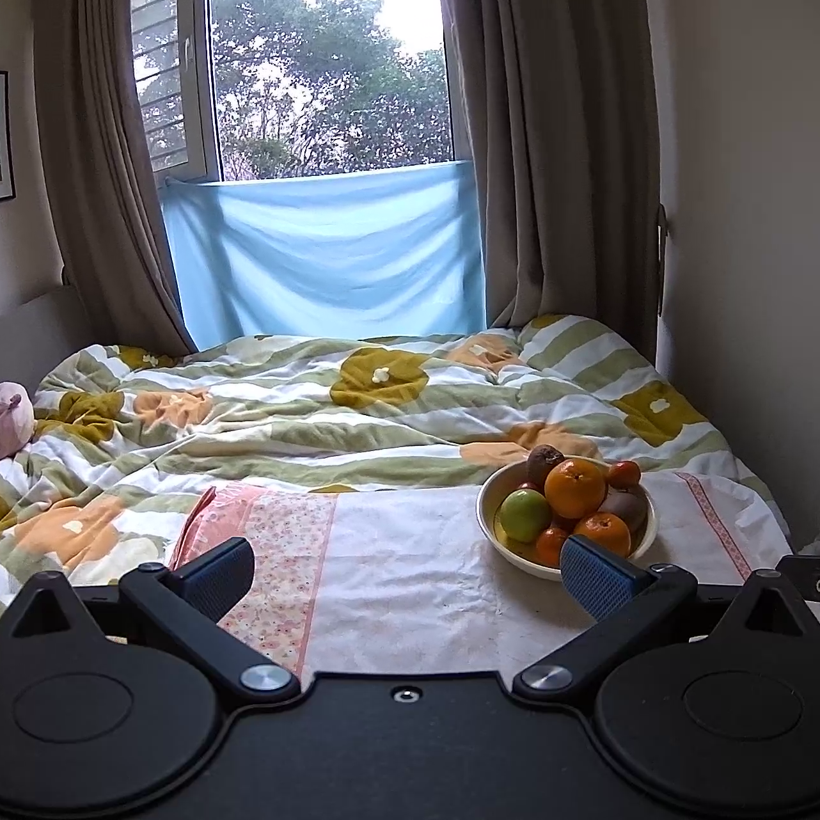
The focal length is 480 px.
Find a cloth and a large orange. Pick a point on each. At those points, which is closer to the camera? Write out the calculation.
Cloth: at (558, 79), depth ≈ 106.0 cm
Large orange: at (575, 486), depth ≈ 44.5 cm
Compare the depths: 44.5 < 106.0
Closer to the camera: large orange
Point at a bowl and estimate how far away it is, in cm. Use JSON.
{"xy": [508, 478], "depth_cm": 54.7}
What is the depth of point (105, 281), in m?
1.414
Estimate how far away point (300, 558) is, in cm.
49.3
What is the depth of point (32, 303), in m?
1.184
